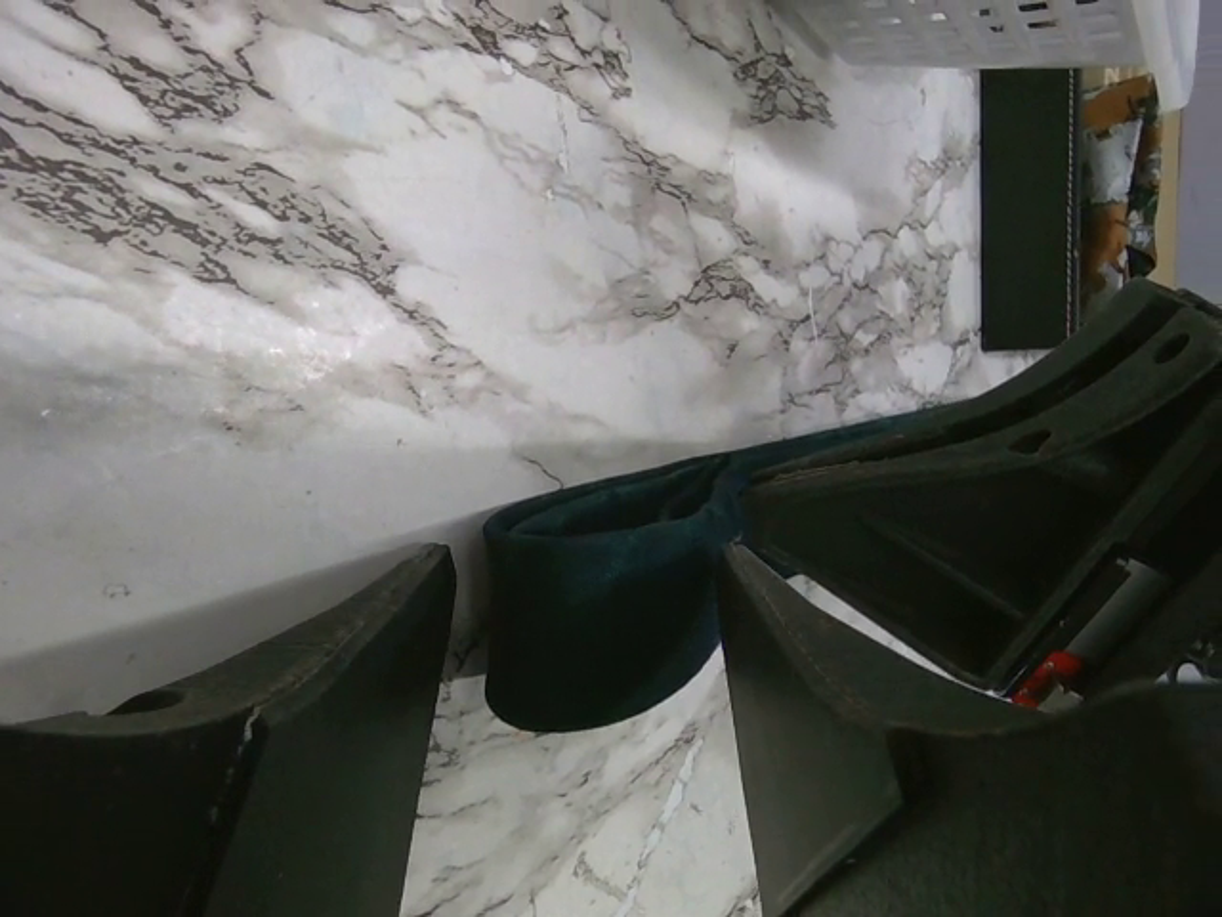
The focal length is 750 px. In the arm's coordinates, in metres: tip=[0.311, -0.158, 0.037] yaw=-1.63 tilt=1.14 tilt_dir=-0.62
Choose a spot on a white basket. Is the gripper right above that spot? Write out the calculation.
White basket: pixel (913, 33)
Going straight down, the gripper lands at: (583, 562)
Offset right in the image ≈ 0.130 m
Offset up in the image ≈ 0.157 m
Image right, in the arm's axes = (cos(yaw), sin(yaw)) = (cos(-1.63), sin(-1.63)) = (-0.059, -0.998)
Image up, in the arm's axes = (-sin(yaw), cos(yaw)) = (0.998, -0.059)
Move = offset right · image right + offset up · image up = 0.130 · (-0.059, -0.998) + 0.157 · (0.998, -0.059) = (0.149, -0.139) m
Target = tip + move = (0.311, -0.158) + (0.149, -0.139) = (0.460, -0.297) m
Length of the move = √(0.149² + (-0.139)²) = 0.204 m
Lined up (within 0.02 m)? 0.204 ≥ 0.02, so no
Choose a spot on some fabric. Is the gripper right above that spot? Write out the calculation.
Fabric: pixel (1121, 123)
Going straight down, the gripper lands at: (583, 562)
Offset right in the image ≈ 0.355 m
Offset up in the image ≈ 0.200 m
Image right, in the arm's axes = (cos(yaw), sin(yaw)) = (cos(-1.63), sin(-1.63)) = (-0.059, -0.998)
Image up, in the arm's axes = (-sin(yaw), cos(yaw)) = (0.998, -0.059)
Move = offset right · image right + offset up · image up = 0.355 · (-0.059, -0.998) + 0.200 · (0.998, -0.059) = (0.179, -0.366) m
Target = tip + move = (0.311, -0.158) + (0.179, -0.366) = (0.490, -0.524) m
Length of the move = √(0.179² + (-0.366)²) = 0.407 m
Lined up (within 0.02 m)? 0.407 ≥ 0.02, so no
